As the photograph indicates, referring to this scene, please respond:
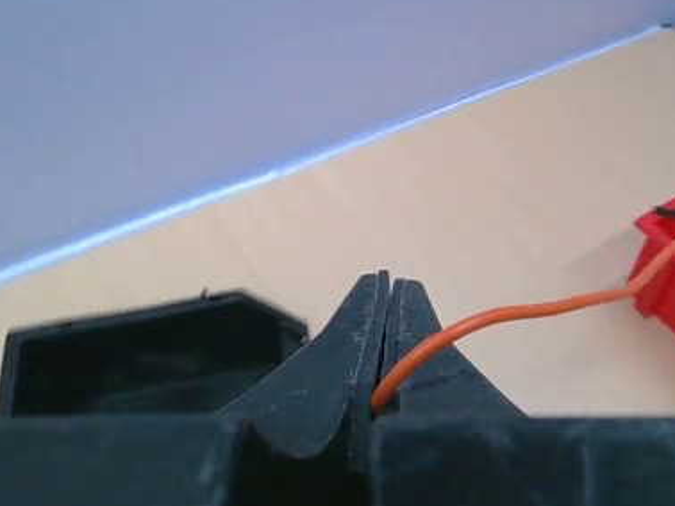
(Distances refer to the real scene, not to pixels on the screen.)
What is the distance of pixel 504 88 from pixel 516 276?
0.26 meters

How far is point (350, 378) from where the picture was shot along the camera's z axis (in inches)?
3.62

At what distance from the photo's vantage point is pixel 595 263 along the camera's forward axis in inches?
22.25

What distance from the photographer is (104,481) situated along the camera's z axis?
3.5 cm

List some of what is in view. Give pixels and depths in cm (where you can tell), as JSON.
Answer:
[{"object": "orange wire", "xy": [558, 306]}, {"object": "black bin", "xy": [138, 347], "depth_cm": 46.3}]

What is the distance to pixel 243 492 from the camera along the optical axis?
42 millimetres

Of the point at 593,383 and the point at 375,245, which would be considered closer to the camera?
the point at 593,383

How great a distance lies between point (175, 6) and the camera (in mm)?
496

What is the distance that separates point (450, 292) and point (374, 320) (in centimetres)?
44.3

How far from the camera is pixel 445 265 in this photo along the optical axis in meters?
0.57

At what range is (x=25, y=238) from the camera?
0.57 meters

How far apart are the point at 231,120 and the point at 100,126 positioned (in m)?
0.10

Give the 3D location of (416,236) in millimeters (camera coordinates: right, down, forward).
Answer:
(68, -14, 588)

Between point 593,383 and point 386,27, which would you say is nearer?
point 593,383

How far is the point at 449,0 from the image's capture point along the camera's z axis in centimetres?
61.8

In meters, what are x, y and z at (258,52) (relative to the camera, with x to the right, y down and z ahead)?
(-0.062, -0.159, 0.556)

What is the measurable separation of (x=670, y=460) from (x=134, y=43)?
51.8cm

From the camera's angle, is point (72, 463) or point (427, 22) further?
point (427, 22)
